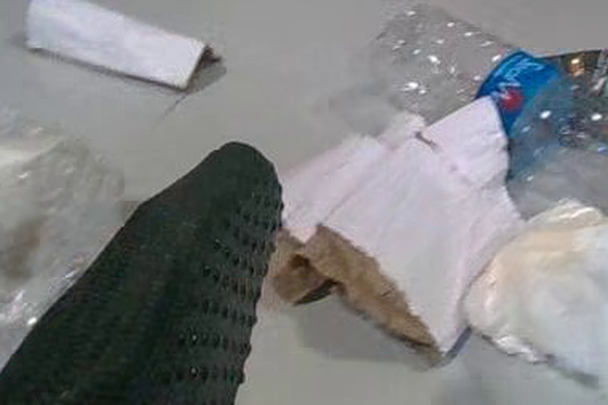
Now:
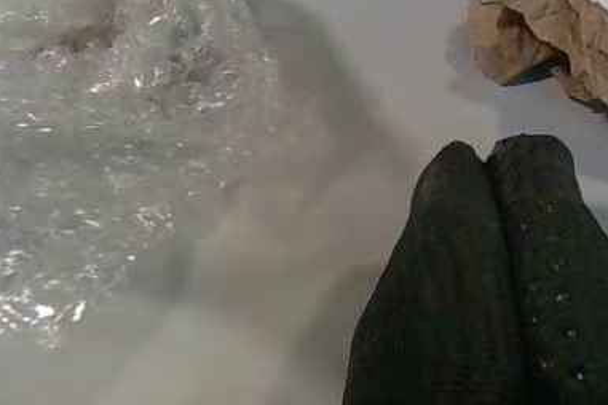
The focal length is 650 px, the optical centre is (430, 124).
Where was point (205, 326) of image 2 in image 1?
out of view
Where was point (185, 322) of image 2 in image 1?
out of view
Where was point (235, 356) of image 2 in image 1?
out of view
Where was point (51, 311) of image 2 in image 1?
out of view
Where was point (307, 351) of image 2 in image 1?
out of view
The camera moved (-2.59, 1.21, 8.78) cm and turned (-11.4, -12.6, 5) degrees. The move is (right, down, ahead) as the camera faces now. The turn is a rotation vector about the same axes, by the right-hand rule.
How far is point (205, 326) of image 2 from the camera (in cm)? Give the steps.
In image 1: out of view, so can't triangulate
Depth ≈ 11.6 cm
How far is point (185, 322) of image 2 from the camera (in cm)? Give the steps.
In image 1: out of view, so can't triangulate
Depth ≈ 11.7 cm
